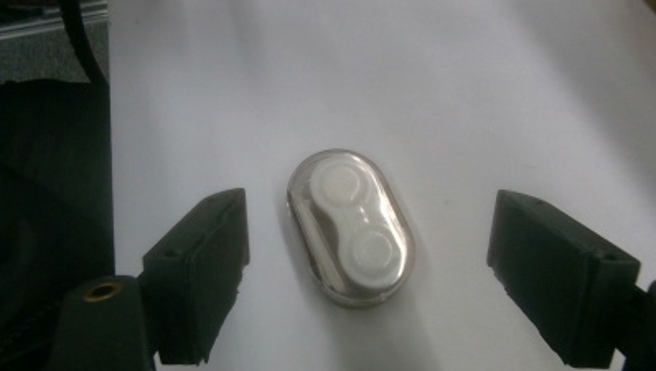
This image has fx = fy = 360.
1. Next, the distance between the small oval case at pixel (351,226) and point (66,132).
18.0cm
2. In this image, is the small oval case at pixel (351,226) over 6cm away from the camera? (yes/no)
yes
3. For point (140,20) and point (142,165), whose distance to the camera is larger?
point (140,20)
